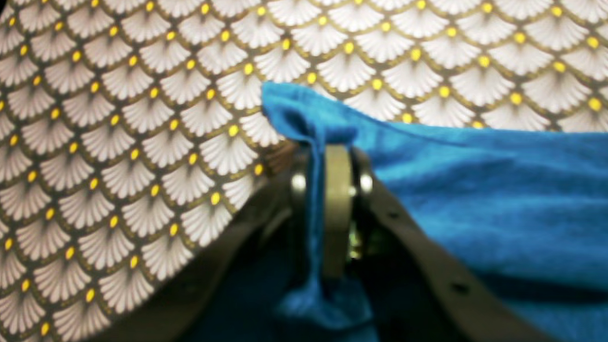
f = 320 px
how much farther is point column 320, row 25 compared to point column 396, row 245
Roughly is fine. About 122 mm.
Q: distance between point column 320, row 25 and point column 345, row 57? Roughly is fine. About 27 mm.
Length of the straight line joining point column 194, row 62 and point column 396, row 245? Roughly is fine. About 179 mm.
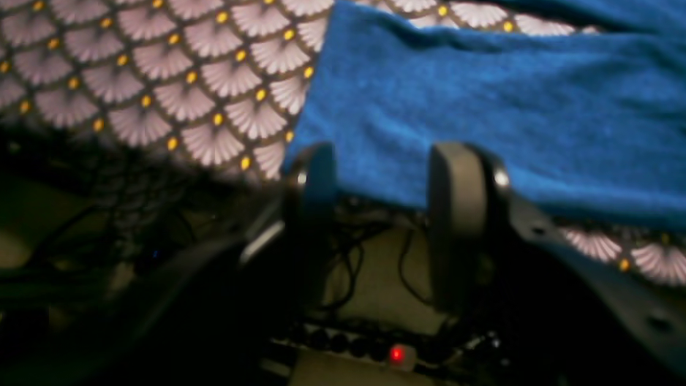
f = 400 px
how much farther is point column 357, row 1 compared to point column 342, row 186
Roughly is fine. About 32 mm.
Q: distance between point column 388, row 262 and point column 352, row 385? Roughly is fine. About 279 mm.
Length of the straight line joining point column 342, row 186 and point column 494, row 122? Roughly is fine. About 89 mm.
